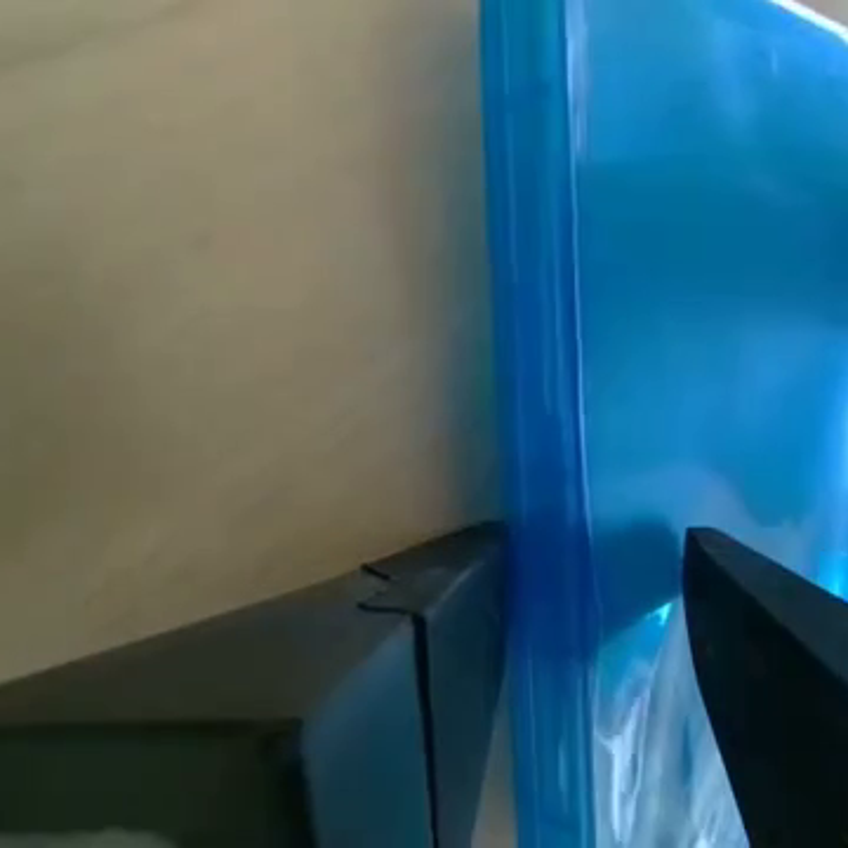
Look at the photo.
**How far in front of the end effector tip, along its axis, is the translucent blue case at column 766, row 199?**
About 4.4 centimetres along the axis.

**sideways and vertical correction to aim the gripper at the translucent blue case?**
The offset is 3.1 centimetres to the right and 4.6 centimetres up.

